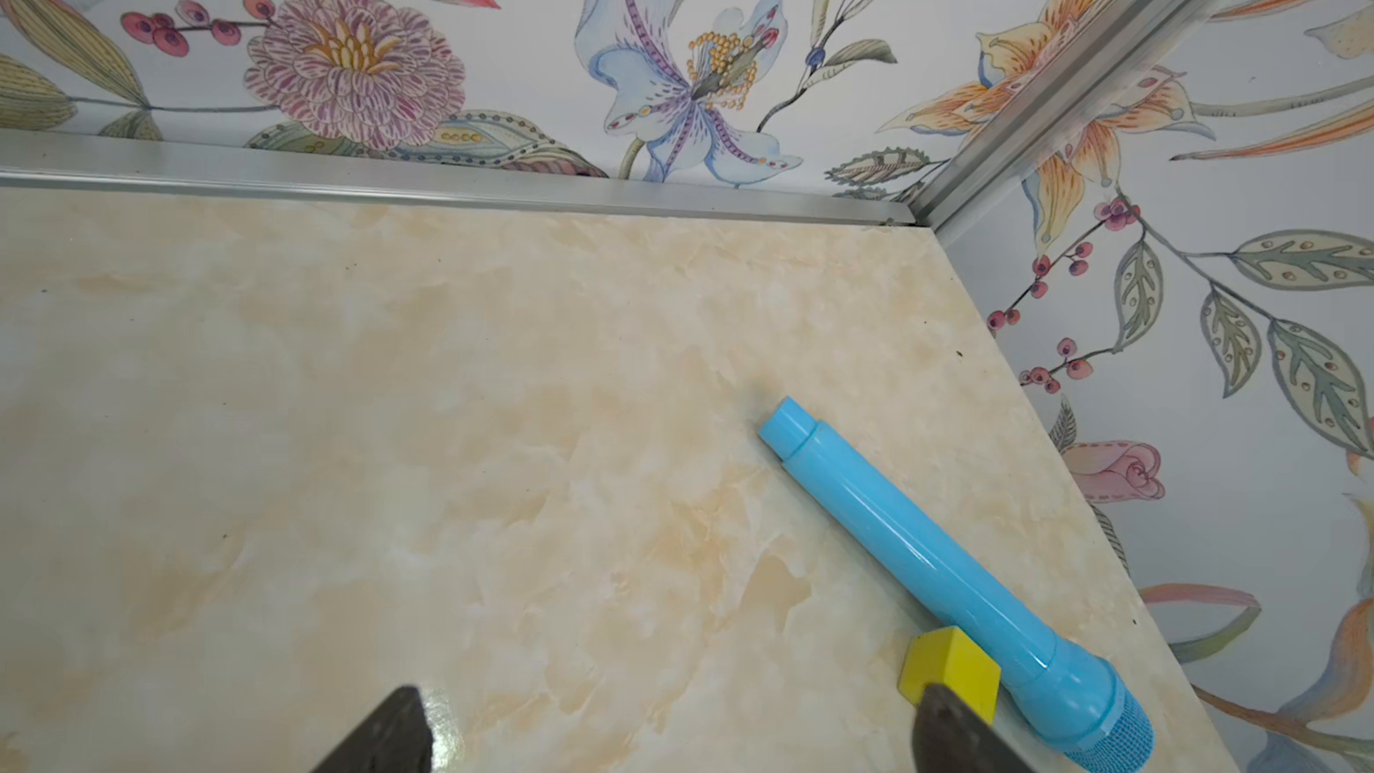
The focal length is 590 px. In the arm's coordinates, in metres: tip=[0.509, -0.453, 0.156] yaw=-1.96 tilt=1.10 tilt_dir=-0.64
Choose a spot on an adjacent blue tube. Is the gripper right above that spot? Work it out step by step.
Adjacent blue tube: at (936, 567)
Going straight down, the gripper lands at: (491, 761)
Error right in the picture ≈ 0.194 m
Error up in the picture ≈ 0.077 m
Picture right, in the arm's axes = (cos(yaw), sin(yaw)) = (cos(-1.96), sin(-1.96)) = (-0.379, -0.925)
Picture up, in the arm's axes = (-sin(yaw), cos(yaw)) = (0.925, -0.379)
Move = error right × picture right + error up × picture up = 0.194 × (-0.379, -0.925) + 0.077 × (0.925, -0.379) = (-0.002, -0.209) m
Target = tip + move = (0.509, -0.453) + (-0.002, -0.209) = (0.507, -0.662) m
Length of the move = √((-0.002)² + (-0.209)²) = 0.209 m
Lined up (within 0.02 m)? 0.209 ≥ 0.02, so no
